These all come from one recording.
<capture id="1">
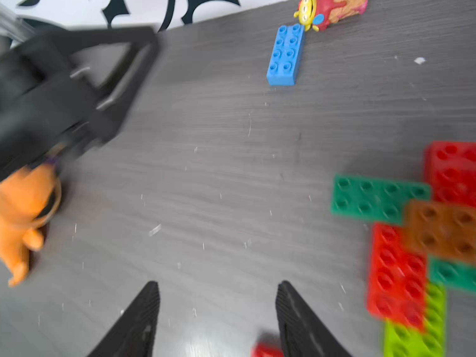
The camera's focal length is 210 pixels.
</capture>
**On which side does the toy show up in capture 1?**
right

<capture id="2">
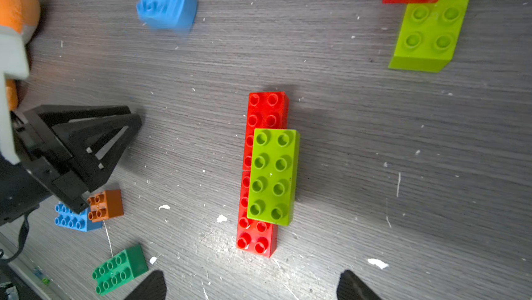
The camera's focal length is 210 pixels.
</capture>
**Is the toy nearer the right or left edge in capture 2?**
left

